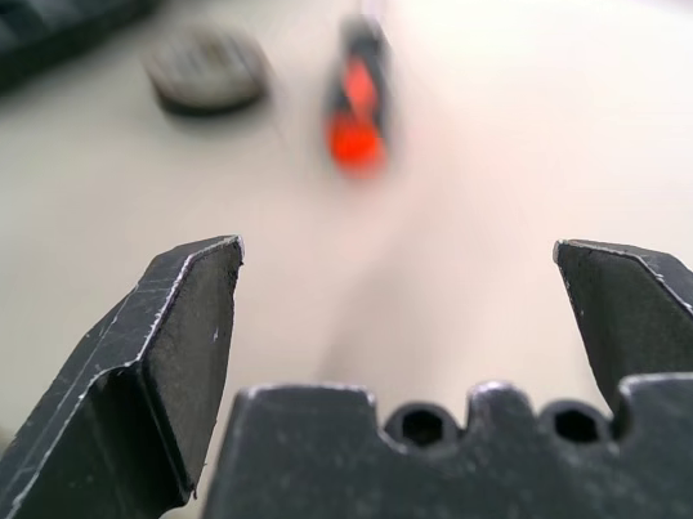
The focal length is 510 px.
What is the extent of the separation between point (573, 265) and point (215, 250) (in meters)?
0.067

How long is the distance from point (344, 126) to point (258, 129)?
0.045 meters

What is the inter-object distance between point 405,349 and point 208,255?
81mm

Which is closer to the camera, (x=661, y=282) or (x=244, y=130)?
(x=661, y=282)

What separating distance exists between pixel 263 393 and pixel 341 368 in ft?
0.303

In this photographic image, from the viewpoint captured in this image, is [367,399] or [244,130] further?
[244,130]

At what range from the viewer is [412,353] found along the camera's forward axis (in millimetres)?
150

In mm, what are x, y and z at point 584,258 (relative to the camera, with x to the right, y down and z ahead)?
(44, 0, 93)

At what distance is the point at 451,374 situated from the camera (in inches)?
5.74

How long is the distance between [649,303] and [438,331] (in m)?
0.086

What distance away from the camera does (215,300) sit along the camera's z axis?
8.8cm

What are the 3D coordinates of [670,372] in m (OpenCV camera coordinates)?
(0.044, 0.015, 0.068)

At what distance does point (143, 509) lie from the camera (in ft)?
0.211

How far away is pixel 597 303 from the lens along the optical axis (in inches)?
3.51

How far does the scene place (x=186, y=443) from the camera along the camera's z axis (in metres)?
0.069

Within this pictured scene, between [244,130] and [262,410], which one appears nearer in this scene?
[262,410]

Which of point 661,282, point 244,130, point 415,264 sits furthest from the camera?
point 244,130

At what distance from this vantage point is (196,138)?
0.687 ft

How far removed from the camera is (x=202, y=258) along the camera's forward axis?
83 mm

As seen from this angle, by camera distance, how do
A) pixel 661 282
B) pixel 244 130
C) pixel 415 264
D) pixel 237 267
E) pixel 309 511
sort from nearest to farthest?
pixel 309 511 → pixel 661 282 → pixel 237 267 → pixel 415 264 → pixel 244 130

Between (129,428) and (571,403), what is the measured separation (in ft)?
0.167

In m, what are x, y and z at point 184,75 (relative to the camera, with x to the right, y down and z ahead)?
(-0.069, -0.079, 0.219)

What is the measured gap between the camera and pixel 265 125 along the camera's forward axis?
0.216 metres
